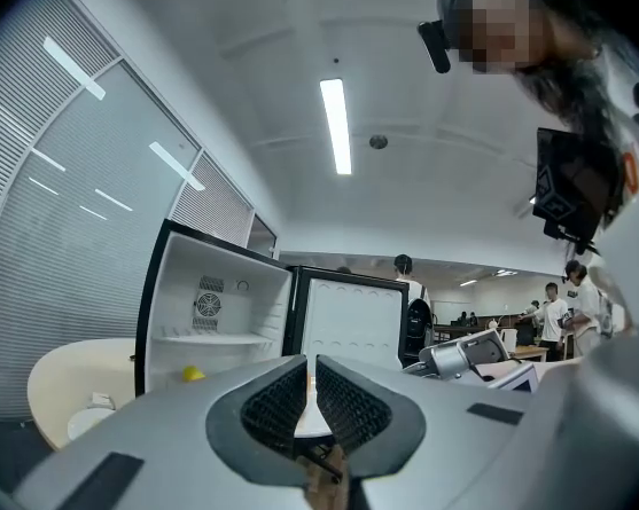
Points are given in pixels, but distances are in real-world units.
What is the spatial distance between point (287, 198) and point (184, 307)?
2929 mm

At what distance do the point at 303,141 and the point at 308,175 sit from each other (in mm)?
634

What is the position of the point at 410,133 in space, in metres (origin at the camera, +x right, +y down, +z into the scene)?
(1.202, -1.611, 1.927)

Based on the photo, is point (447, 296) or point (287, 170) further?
point (447, 296)

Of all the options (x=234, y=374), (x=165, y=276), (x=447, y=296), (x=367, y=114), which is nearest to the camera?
(x=234, y=374)

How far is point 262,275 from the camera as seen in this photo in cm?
56.4

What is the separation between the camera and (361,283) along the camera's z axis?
21.99 inches

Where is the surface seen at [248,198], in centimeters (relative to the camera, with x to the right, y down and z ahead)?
(-89.6, -73.0, 206.3)

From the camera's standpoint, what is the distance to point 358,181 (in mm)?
2849

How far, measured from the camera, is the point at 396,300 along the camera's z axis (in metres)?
0.559

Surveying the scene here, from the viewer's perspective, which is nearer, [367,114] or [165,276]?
[165,276]

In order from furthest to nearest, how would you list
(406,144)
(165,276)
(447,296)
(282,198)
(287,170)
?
(447,296) > (282,198) > (287,170) > (406,144) > (165,276)

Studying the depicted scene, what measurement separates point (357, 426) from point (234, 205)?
2.165 metres

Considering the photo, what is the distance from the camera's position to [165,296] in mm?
393

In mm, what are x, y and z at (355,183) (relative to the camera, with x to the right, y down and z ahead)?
(620, -1234, 2895)

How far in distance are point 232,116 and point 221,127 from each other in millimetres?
266

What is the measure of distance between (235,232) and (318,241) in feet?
4.560

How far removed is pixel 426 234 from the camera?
2588 millimetres

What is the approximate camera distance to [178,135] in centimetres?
102.0

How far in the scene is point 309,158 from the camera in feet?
8.062

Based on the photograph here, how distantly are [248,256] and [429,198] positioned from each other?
3.243m

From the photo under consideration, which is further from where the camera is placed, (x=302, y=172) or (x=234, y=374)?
(x=302, y=172)

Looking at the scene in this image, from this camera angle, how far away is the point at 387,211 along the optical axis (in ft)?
9.176
